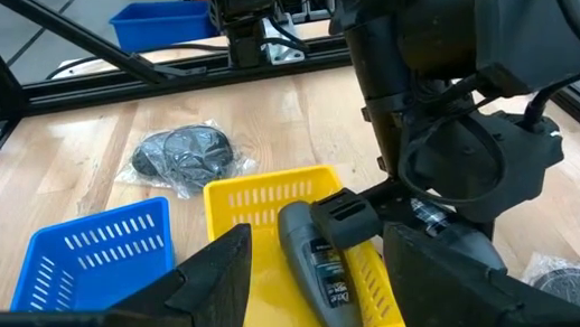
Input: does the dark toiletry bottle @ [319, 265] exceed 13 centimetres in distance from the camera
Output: yes
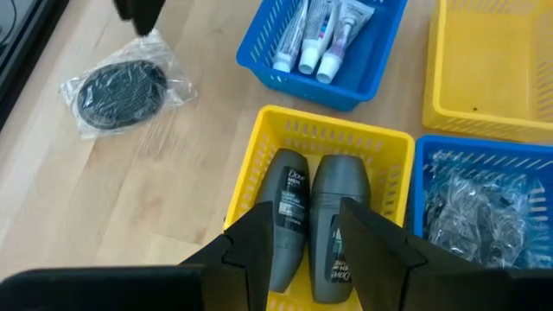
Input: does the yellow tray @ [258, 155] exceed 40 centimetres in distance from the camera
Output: no
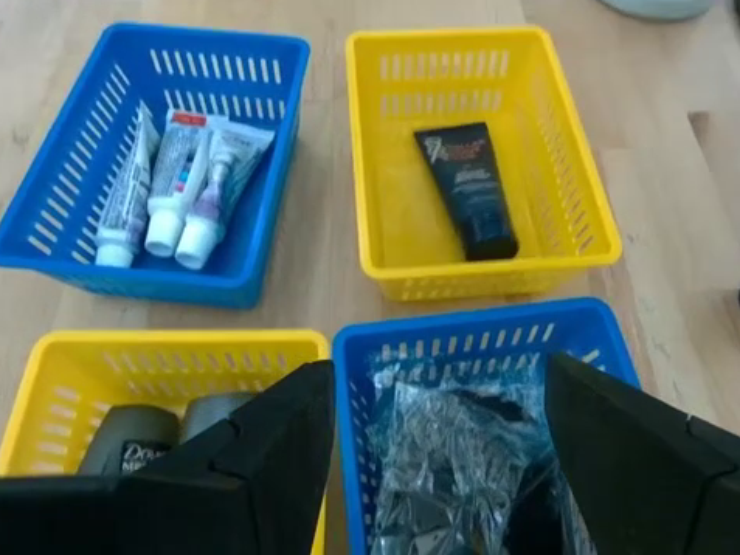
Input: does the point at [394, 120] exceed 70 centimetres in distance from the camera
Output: no
